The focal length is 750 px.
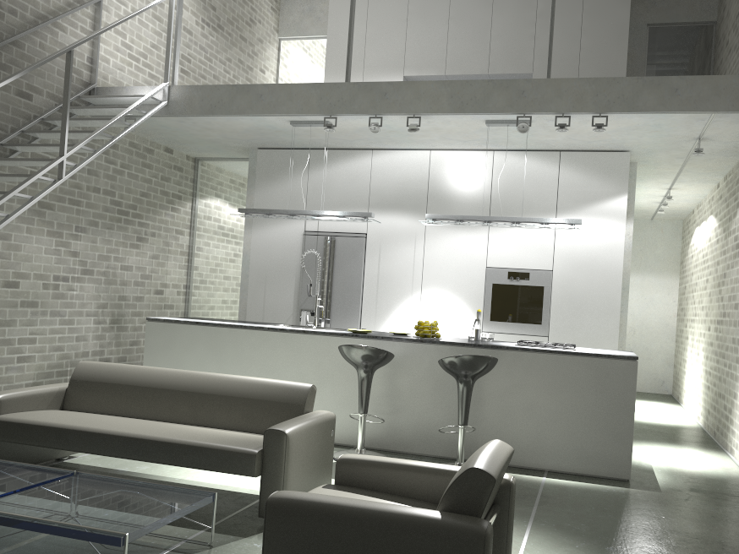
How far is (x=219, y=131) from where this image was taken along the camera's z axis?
8.18 metres

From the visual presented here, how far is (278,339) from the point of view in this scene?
21.9ft

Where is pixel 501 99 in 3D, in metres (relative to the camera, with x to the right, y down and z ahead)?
(1.16, -1.56, 6.62)

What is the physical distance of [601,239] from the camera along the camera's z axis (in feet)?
25.4

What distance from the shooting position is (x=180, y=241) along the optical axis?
966cm

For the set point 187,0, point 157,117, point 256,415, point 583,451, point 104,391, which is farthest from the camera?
point 187,0

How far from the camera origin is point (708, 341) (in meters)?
9.12

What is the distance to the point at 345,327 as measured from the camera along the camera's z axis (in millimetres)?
8468

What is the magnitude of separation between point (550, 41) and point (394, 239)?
279 centimetres

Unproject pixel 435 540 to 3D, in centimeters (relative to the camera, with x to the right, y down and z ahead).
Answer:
(23, 91, 255)

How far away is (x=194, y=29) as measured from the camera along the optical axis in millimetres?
9744

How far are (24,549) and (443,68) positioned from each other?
28.1 ft

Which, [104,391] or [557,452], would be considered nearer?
[104,391]

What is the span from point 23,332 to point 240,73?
17.7 feet

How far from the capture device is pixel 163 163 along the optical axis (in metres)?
9.21

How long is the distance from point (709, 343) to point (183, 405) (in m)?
6.66

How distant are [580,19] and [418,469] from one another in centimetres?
829

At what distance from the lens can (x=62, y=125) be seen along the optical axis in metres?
6.20

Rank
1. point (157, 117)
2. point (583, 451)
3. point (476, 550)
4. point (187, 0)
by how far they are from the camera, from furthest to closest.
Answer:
1. point (187, 0)
2. point (157, 117)
3. point (583, 451)
4. point (476, 550)

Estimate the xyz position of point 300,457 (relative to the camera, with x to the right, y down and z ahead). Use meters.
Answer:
(-0.40, 1.04, 4.30)

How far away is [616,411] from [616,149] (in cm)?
309

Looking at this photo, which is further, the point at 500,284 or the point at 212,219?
the point at 212,219

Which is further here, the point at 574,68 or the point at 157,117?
the point at 574,68
